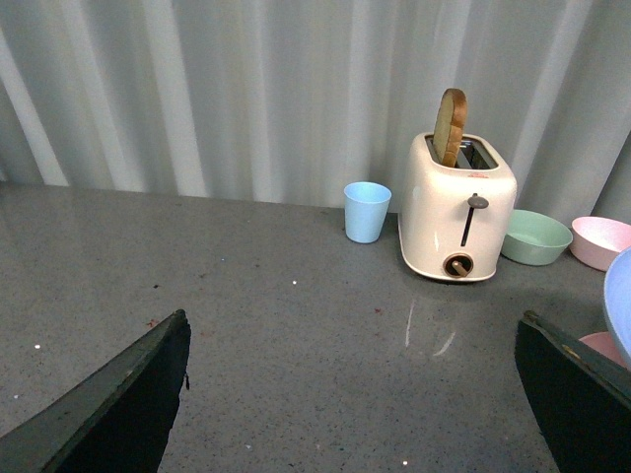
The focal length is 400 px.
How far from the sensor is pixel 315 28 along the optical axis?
24.15 inches

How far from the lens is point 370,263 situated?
620 mm

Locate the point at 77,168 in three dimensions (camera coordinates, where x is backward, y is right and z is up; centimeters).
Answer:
(-80.1, -48.8, 15.0)

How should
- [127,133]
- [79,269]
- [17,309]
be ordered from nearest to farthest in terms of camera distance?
1. [17,309]
2. [79,269]
3. [127,133]

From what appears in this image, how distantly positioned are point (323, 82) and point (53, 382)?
565mm

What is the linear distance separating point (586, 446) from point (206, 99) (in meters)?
0.721

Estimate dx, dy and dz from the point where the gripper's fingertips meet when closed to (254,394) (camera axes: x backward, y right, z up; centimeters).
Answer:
(-30.4, -7.1, -13.6)

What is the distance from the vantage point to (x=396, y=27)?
2.008 ft

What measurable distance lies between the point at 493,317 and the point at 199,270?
42.0cm

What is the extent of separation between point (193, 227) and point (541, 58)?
2.074 feet

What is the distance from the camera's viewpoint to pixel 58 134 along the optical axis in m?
0.755

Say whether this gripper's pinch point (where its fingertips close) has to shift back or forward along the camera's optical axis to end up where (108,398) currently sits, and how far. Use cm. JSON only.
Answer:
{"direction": "back", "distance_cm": 3.5}

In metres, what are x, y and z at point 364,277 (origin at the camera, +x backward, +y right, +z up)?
(-0.588, 0.073, -0.053)

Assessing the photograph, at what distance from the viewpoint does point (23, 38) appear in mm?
660

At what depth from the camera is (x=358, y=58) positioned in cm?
61.7

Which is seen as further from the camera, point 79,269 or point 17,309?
point 79,269

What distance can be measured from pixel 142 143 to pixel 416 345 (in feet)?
2.025

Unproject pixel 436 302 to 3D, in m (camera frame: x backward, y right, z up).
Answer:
(-0.545, 0.168, -0.083)

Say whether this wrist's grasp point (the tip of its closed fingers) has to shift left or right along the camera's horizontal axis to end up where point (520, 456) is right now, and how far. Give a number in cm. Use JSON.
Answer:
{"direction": "right", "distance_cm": 17.9}

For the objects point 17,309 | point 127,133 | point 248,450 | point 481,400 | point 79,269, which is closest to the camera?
point 248,450

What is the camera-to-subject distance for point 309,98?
26.71 inches

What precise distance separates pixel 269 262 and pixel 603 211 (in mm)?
635

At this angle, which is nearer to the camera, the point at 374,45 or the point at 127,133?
the point at 374,45

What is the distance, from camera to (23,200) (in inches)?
30.30

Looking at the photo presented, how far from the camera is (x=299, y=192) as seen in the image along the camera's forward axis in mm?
780

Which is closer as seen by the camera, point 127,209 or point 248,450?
point 248,450

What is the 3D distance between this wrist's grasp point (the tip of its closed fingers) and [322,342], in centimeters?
38.2
